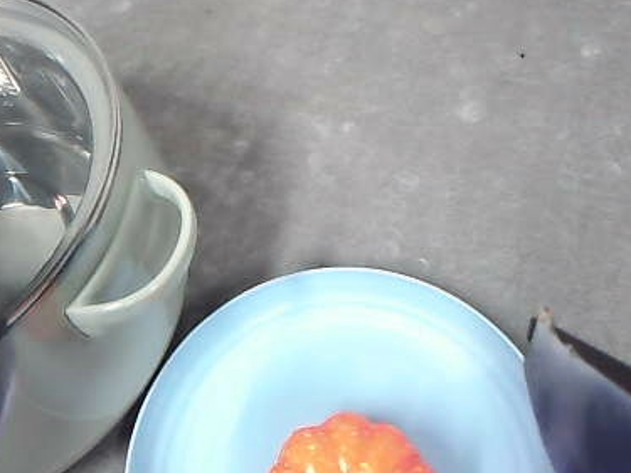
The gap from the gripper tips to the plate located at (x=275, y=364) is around 268 mm.
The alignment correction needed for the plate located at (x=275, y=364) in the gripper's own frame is 3 mm to the right and 154 mm down.
